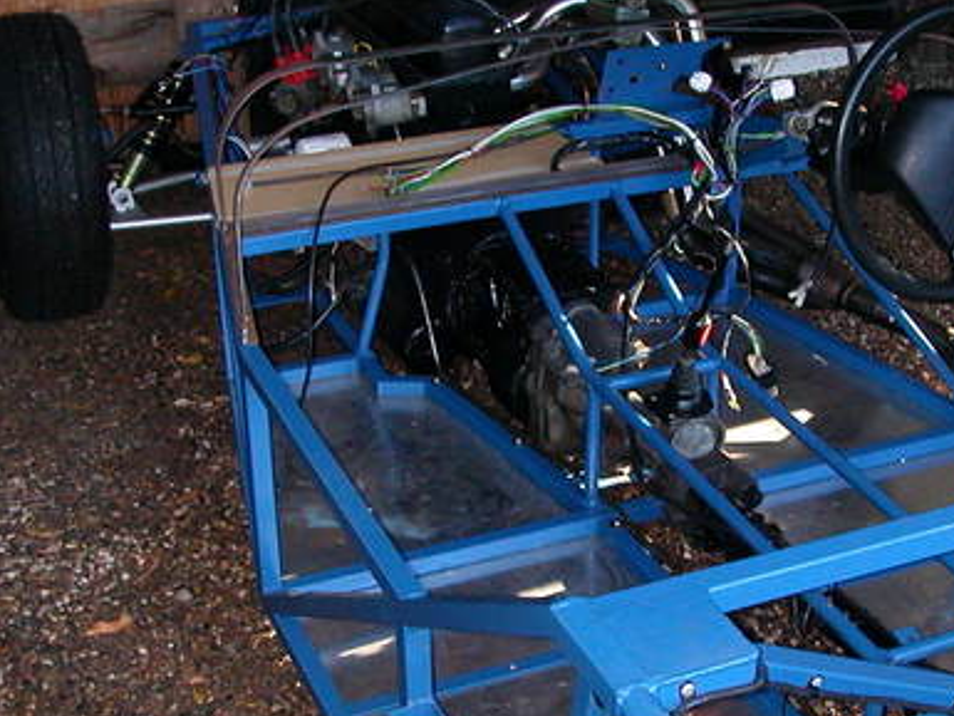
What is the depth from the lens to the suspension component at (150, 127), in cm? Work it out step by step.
Opposite edges: (178, 61), (123, 189)
Real span across the line of sight ≈ 28.0 cm
Apparent span = √((178 − 123)² + (189 − 61)²) = 139 px
Focal length ≈ 1700 px
Distance from the camera = focal length × real span / apparent span = 1700 × 28.0 / 139 = 342.4 cm
